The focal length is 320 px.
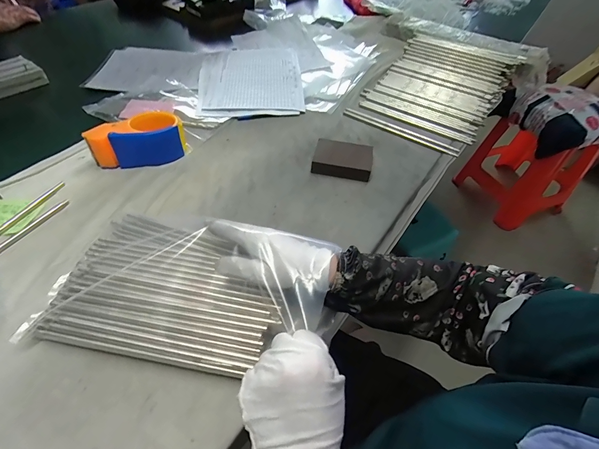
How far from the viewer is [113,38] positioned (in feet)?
3.820

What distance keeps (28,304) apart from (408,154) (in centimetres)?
59.5

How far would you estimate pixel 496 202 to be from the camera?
5.091 feet

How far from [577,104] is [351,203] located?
1463 mm

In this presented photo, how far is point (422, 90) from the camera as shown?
72.9cm

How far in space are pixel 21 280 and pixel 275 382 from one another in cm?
35.2

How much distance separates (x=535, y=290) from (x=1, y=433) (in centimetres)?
49.3

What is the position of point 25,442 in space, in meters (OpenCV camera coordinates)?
(-0.241, 0.191, 0.278)

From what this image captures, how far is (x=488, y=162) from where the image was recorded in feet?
6.307

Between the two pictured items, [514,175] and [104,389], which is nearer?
[104,389]

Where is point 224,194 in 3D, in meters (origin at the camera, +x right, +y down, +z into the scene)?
(-0.116, -0.046, 0.490)

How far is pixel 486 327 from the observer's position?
290 mm

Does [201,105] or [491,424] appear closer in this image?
[491,424]

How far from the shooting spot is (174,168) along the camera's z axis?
0.525 metres

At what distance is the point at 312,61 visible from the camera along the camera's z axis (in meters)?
0.818

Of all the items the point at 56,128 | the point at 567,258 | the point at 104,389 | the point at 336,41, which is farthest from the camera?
the point at 567,258

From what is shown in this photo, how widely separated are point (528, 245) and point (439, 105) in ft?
4.234

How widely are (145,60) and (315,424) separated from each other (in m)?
0.891

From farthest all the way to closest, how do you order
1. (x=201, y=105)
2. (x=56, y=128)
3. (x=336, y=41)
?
(x=336, y=41) → (x=56, y=128) → (x=201, y=105)

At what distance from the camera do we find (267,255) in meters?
0.328

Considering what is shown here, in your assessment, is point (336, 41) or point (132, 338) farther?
point (336, 41)

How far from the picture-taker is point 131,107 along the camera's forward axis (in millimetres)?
635

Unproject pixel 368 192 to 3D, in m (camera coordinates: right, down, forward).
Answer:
(0.108, -0.050, 0.496)
